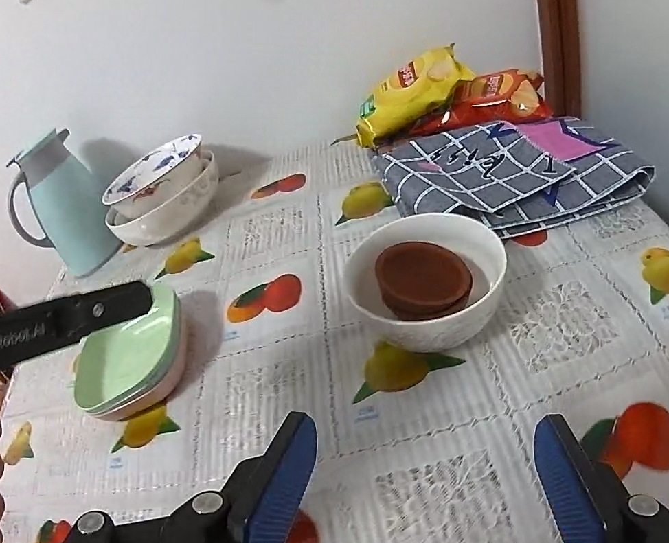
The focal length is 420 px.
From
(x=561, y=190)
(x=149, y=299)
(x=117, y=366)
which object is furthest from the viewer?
(x=117, y=366)

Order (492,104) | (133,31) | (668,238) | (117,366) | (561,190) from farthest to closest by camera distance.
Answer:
(133,31), (492,104), (117,366), (561,190), (668,238)

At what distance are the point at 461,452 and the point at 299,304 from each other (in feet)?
0.689

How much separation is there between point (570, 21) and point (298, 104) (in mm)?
473

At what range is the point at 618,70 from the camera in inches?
18.78

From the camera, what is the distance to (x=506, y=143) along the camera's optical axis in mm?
441

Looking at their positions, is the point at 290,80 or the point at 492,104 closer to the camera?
the point at 492,104

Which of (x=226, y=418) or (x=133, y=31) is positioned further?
(x=133, y=31)

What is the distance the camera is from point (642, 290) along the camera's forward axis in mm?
275

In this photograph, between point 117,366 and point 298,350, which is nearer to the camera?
point 298,350

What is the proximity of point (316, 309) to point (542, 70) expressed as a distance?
0.609 m

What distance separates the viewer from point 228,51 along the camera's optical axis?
0.601 metres

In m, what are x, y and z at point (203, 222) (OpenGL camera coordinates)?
(-0.196, 0.074, -0.605)

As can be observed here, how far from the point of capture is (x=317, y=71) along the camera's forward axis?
63.6cm

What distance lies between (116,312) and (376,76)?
23.41 inches

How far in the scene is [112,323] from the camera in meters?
0.183

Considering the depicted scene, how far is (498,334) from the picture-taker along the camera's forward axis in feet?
1.000

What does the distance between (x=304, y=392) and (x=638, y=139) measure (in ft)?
1.898

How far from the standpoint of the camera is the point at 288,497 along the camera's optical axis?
0.309 ft

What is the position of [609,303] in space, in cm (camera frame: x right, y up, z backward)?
(21.4, -2.2, -28.1)

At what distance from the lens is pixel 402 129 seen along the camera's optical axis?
0.587 metres

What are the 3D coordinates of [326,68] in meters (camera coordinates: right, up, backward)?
(-0.026, 0.329, -0.633)

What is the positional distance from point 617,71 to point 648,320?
45.2cm
